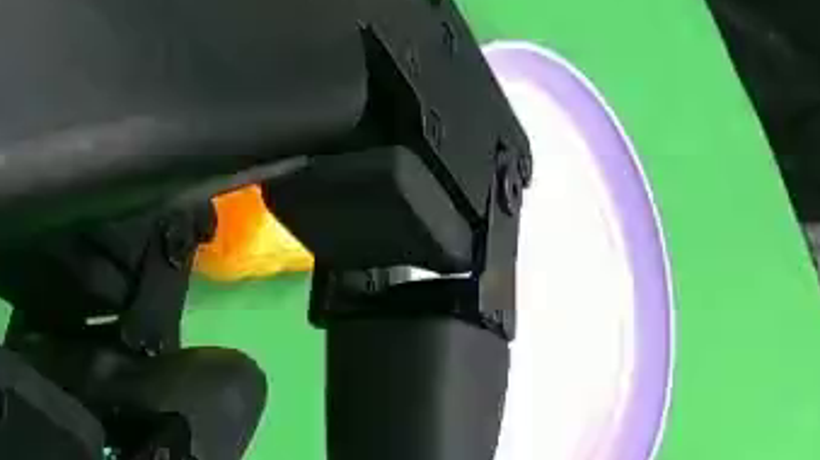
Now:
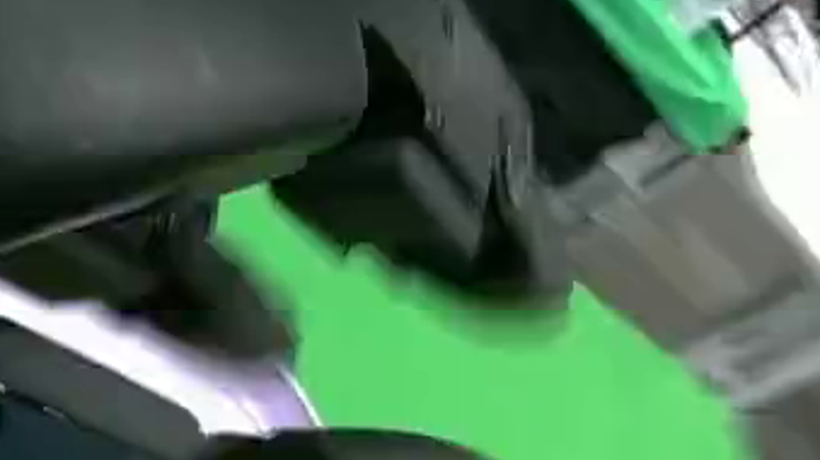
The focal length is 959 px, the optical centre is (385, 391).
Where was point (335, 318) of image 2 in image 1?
[676, 239]
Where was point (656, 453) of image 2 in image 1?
out of view
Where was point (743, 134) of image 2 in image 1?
out of view
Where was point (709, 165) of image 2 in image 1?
out of view
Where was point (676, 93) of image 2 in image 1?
out of view
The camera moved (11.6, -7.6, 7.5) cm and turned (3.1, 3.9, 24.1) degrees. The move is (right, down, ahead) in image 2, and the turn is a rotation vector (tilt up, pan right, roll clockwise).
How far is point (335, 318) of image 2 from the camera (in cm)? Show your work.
In image 1: (676, 239)
Lens distortion: small
Corrected for the turn = (676, 239) rotated by (-3.1, -3.9, -24.1) degrees = (531, 203)
Disparity in x = 531 - 335 = 196 px
Pixels from centre = 531 - 385 = 146 px
Depth = (focal length × move right - pixels from centre × move ahead) / disparity = (959 × 11.6 - 146 × 7.5) / 196 = (11124.4 - 1095) / 196 = 10029.4 / 196 = 51.2 cm
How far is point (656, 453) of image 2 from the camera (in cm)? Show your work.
In image 1: out of view, so can't triangulate
Estimated depth ≈ 71.4 cm
